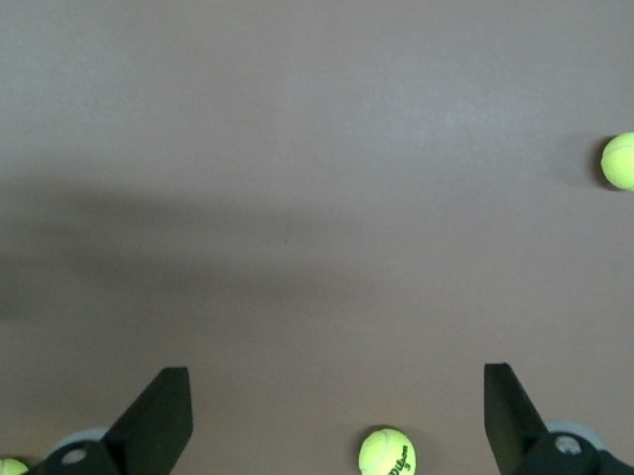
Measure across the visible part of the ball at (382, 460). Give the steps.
True size ≈ 6.4 cm
Edge pixels: (359, 460), (415, 460)
Size in the image = 415 - 359 = 56 px
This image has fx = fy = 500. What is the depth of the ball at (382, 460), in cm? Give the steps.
Depth = focal length × true size / size in the image = 500 × 6.4 / 56 = 57.1 cm
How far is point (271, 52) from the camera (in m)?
0.580
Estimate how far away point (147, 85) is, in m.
0.581
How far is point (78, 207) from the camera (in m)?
0.591
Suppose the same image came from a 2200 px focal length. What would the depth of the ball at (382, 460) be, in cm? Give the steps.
Depth = focal length × true size / size in the image = 2200 × 6.4 / 56 = 251.4 cm
